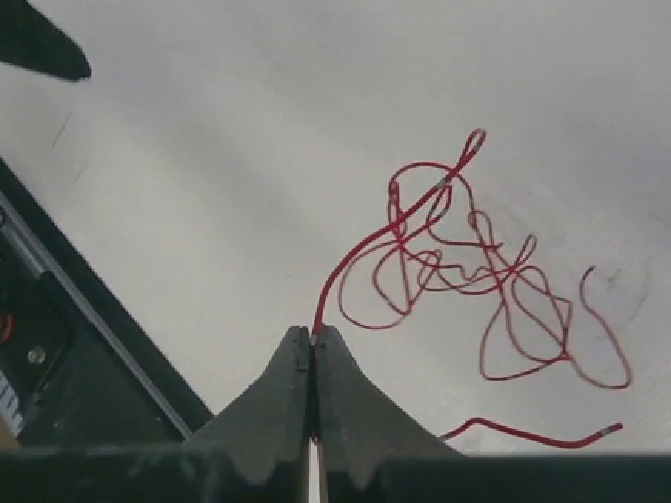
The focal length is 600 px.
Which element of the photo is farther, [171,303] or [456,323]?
[171,303]

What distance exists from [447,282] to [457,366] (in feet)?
0.156

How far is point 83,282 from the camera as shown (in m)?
0.471

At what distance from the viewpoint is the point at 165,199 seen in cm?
43.4

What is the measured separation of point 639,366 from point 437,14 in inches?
8.62

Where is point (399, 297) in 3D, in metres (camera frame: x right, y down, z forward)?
(0.037, 0.027, 0.352)

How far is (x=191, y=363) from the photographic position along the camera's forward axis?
41.7 centimetres

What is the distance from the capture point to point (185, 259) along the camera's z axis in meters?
0.423

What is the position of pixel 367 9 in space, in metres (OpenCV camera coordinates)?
(0.019, -0.147, 0.369)

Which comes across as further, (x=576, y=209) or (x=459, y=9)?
(x=459, y=9)

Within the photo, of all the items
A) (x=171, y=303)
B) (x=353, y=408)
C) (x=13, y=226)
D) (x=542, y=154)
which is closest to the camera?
(x=353, y=408)

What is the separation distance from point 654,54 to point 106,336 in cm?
39.9

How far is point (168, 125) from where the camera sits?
0.436m

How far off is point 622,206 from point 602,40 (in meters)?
0.085

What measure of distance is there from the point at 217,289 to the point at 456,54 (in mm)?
213

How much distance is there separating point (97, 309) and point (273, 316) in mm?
163

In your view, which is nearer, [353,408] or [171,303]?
[353,408]

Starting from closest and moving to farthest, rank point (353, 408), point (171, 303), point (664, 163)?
point (353, 408) < point (664, 163) < point (171, 303)

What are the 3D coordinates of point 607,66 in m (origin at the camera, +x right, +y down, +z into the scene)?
(0.137, -0.093, 0.307)

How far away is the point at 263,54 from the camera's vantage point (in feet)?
1.315

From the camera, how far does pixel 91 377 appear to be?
1.494 ft

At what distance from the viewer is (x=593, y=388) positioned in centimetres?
30.4

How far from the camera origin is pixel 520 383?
32.0 cm
